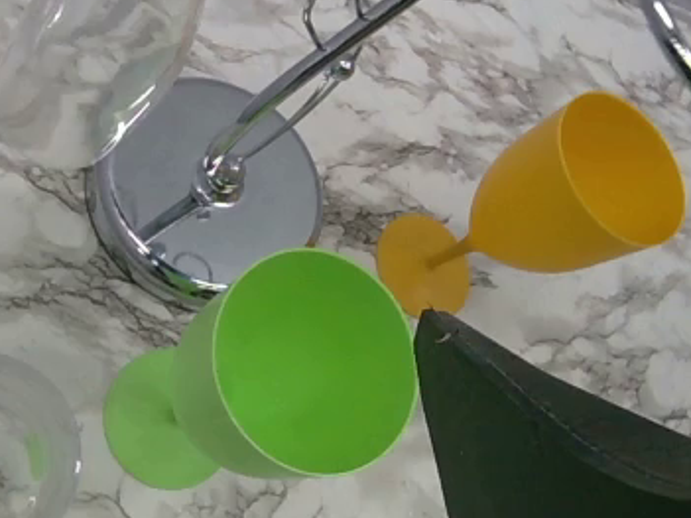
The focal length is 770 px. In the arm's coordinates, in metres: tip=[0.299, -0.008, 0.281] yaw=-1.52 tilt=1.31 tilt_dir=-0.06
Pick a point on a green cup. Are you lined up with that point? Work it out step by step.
Green cup: pixel (288, 379)
Where the gripper would land if it went straight down: (4, 471)
Error right in the picture ≈ 0.107 m
Error up in the picture ≈ 0.036 m
Picture right, in the arm's axes = (cos(yaw), sin(yaw)) = (cos(-1.52), sin(-1.52)) = (0.051, -0.999)
Picture up, in the arm's axes = (-sin(yaw), cos(yaw)) = (0.999, 0.051)
Move = error right * picture right + error up * picture up = 0.107 * (0.051, -0.999) + 0.036 * (0.999, 0.051) = (0.041, -0.105) m
Goal = tip + move = (0.299, -0.008) + (0.041, -0.105) = (0.340, -0.113) m
Distance to move = sqrt(0.041^2 + (-0.105)^2) = 0.113 m
Lined up (within 0.02 m)? 0.113 >= 0.02, so no
